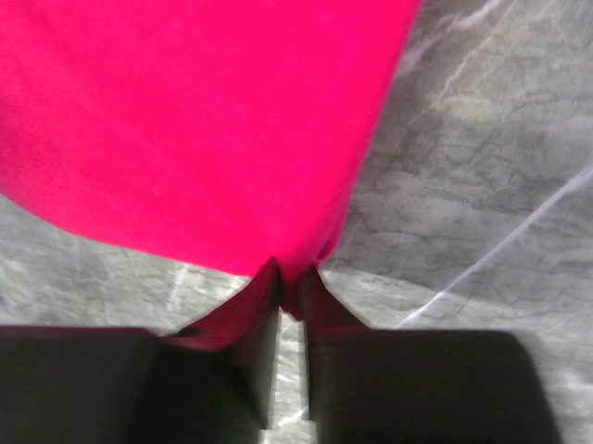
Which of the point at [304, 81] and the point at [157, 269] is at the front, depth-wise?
The point at [304, 81].
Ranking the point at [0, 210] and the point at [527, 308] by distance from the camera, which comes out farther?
The point at [0, 210].
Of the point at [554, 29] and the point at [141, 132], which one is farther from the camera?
The point at [141, 132].
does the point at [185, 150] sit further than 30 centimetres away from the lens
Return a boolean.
False
